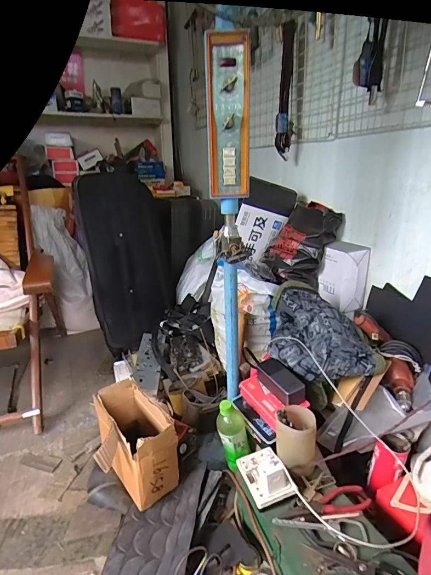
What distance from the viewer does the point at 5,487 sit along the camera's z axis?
0.837 metres

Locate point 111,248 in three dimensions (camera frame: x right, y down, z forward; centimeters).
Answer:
(-35.5, -13.1, 117.2)

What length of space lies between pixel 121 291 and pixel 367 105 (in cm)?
90.6

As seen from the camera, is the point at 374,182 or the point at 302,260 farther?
the point at 302,260

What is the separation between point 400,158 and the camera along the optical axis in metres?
0.737

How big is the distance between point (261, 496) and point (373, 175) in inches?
29.45

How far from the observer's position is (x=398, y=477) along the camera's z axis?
0.691 meters

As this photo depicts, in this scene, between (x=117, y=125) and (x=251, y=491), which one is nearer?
(x=251, y=491)

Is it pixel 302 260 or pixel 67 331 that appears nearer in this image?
pixel 302 260

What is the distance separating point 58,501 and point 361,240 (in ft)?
3.316

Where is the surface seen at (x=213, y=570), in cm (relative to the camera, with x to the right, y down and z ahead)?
(-0.3, 50.8, 62.0)

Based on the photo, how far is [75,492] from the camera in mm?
815

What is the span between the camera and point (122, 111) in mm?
1549

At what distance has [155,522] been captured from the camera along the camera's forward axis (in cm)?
70.8

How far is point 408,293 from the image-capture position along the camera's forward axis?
901 mm

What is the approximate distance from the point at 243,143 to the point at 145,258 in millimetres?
677

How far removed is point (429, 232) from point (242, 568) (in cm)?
78.6

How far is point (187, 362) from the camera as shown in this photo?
1.104 metres

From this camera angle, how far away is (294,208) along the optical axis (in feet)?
3.643

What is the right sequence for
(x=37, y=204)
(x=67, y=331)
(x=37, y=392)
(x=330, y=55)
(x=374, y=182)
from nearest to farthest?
(x=330, y=55)
(x=374, y=182)
(x=37, y=392)
(x=37, y=204)
(x=67, y=331)

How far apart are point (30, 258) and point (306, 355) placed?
988mm

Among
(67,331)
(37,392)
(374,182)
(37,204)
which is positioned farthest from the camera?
(67,331)

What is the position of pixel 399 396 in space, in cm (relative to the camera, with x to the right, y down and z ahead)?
(43.1, 25.6, 80.8)
